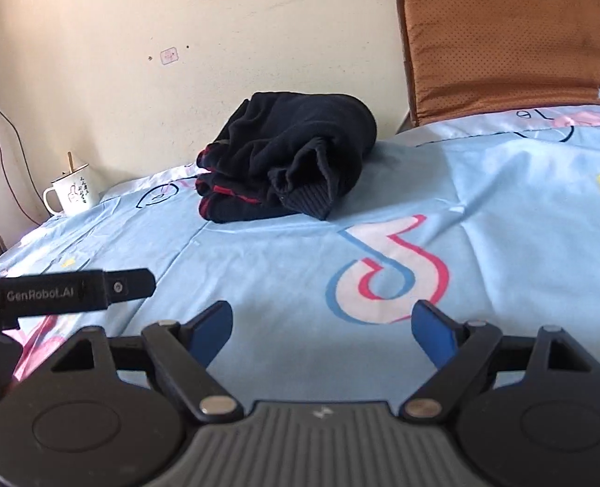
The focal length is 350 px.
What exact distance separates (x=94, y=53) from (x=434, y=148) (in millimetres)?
553

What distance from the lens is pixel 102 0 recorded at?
388 millimetres

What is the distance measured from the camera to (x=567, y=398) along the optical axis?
4.9cm

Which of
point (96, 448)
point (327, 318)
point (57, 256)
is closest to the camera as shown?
point (96, 448)

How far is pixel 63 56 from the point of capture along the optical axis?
0.451m

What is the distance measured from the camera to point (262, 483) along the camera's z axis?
4.3 cm

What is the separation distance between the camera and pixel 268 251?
0.260 meters

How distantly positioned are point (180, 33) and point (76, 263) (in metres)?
0.343

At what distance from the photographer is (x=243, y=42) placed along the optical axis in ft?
1.321

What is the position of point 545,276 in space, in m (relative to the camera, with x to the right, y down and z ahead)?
(0.128, 0.019, 0.147)

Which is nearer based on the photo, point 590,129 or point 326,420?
point 326,420

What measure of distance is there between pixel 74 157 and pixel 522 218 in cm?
71.9

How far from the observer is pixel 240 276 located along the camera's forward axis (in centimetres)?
24.1

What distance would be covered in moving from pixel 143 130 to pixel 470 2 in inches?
20.23

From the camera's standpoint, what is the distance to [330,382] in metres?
0.145

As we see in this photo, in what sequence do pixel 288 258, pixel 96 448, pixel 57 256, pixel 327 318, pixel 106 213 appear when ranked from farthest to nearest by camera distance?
pixel 106 213 > pixel 57 256 > pixel 288 258 > pixel 327 318 > pixel 96 448

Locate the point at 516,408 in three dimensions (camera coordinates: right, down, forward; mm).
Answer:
(41, 33, 51)

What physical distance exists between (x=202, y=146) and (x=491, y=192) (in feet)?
1.361

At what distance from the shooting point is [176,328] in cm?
9.2

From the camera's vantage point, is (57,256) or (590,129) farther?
(57,256)

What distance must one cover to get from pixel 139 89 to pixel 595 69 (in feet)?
2.221

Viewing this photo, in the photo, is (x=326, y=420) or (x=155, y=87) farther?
(x=155, y=87)

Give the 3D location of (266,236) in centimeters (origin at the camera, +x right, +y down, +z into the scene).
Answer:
(-2.8, -0.5, 28.2)
